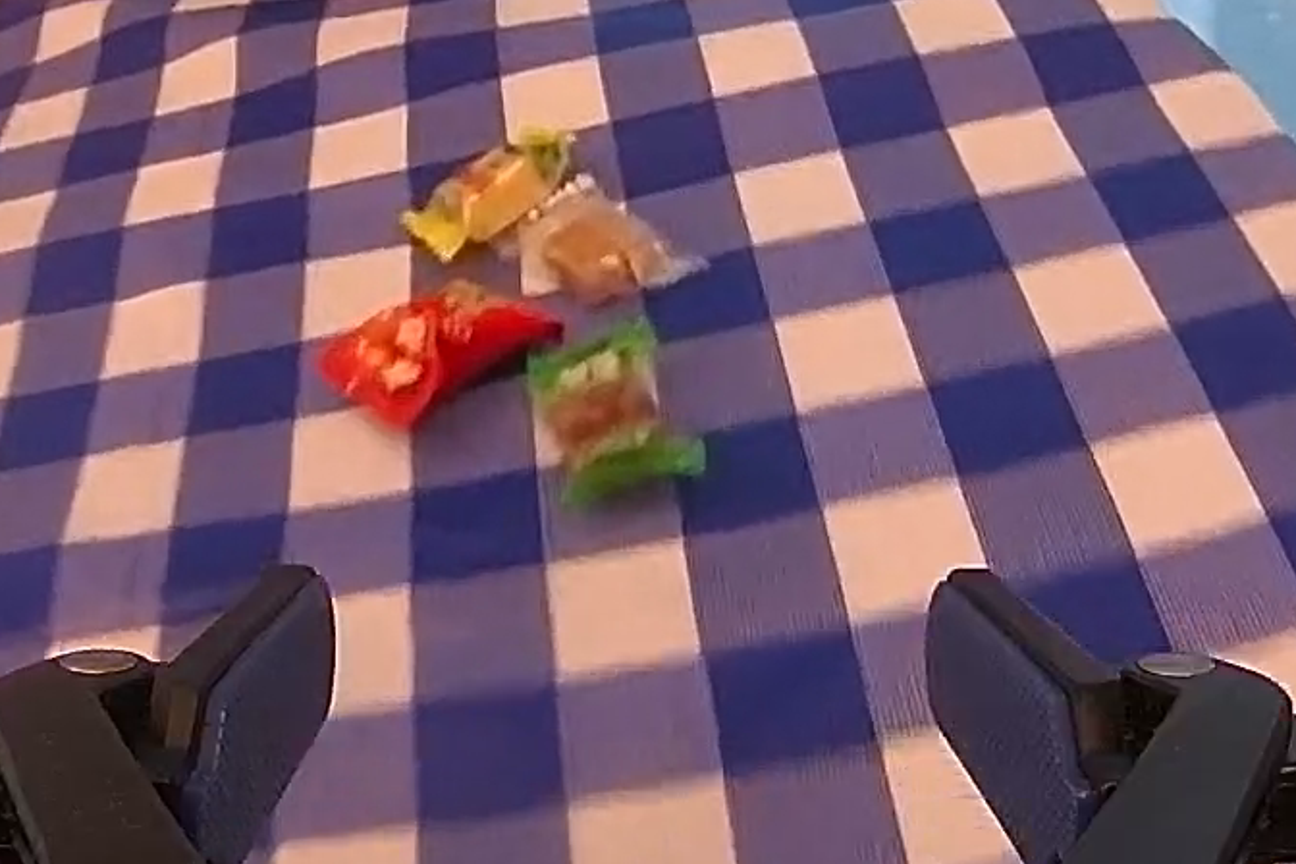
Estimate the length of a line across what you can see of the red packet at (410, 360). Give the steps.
Real span ~ 4.4 cm
Edges: (345, 400), (514, 299)
Apparent span = sqrt((514 - 345)**2 + (400 - 299)**2) = 197 px
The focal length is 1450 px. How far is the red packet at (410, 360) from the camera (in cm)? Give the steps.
Depth = focal length * real span / apparent span = 1450 * 4.4 / 197 = 32.4 cm
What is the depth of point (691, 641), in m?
0.267
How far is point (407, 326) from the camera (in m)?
0.321
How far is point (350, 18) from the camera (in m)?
0.449
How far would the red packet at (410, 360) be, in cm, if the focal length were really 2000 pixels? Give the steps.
Depth = focal length * real span / apparent span = 2000 * 4.4 / 197 = 44.7 cm
